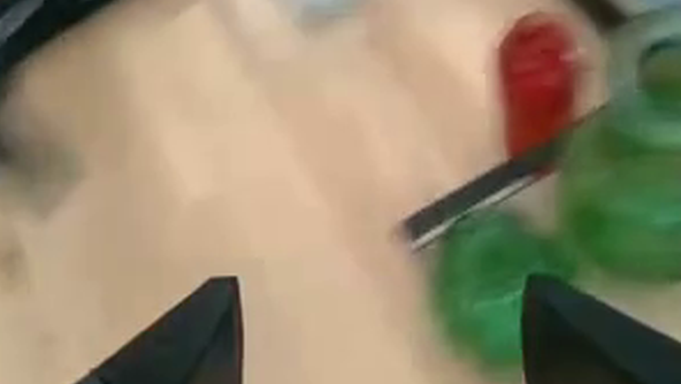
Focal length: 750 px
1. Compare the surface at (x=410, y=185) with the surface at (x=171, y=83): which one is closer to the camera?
The surface at (x=410, y=185).
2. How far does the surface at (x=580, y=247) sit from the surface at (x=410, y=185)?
Around 0.249 meters.
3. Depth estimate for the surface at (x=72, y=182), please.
Around 0.638 meters.
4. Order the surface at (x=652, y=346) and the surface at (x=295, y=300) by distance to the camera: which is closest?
The surface at (x=652, y=346).
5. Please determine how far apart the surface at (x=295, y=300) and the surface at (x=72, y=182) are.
Around 0.239 meters.
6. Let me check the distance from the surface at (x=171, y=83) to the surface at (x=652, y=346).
Around 0.613 meters.
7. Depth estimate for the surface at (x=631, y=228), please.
Around 0.286 meters.
